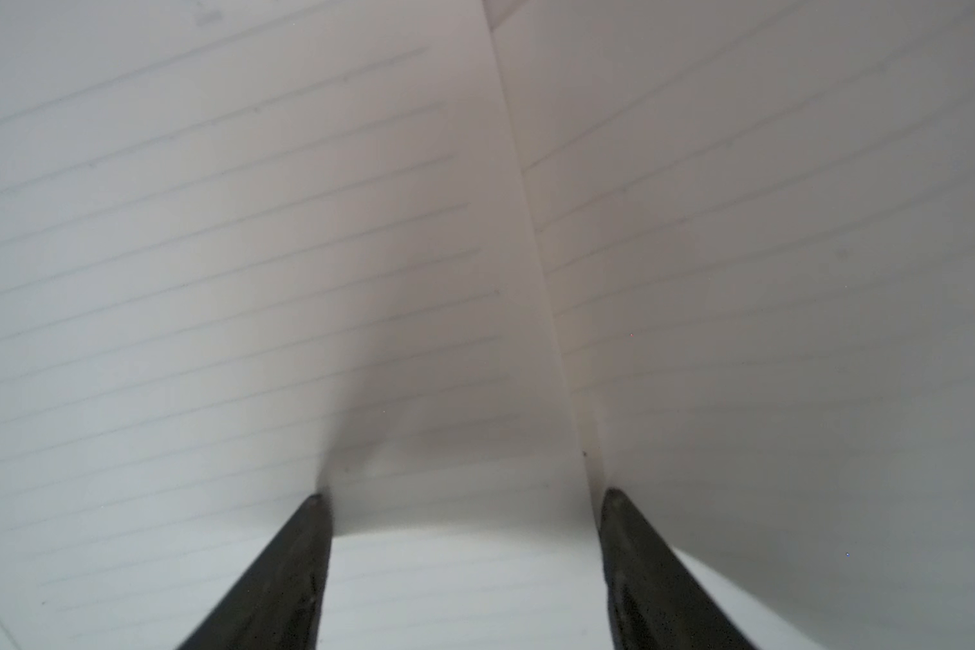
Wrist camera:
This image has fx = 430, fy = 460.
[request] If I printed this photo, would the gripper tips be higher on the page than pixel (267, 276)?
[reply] No
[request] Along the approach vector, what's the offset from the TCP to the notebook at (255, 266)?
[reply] 0.5 in
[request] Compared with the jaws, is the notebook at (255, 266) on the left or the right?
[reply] Left
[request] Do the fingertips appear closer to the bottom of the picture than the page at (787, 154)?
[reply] Yes
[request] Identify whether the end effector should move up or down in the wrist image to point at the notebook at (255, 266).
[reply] Up
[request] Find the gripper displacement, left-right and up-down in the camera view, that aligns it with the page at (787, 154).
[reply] Right 2.1 in and up 2.8 in
